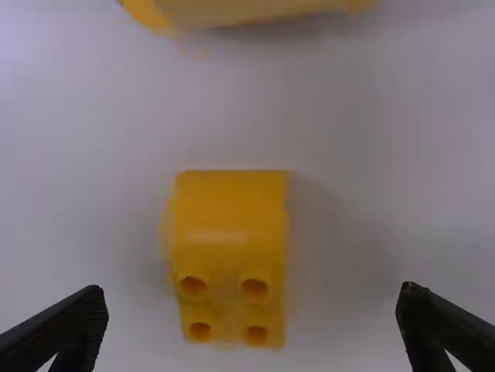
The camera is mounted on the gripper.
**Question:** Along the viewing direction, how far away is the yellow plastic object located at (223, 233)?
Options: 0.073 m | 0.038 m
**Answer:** 0.073 m

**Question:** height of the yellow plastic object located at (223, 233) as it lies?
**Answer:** 0.026 m.

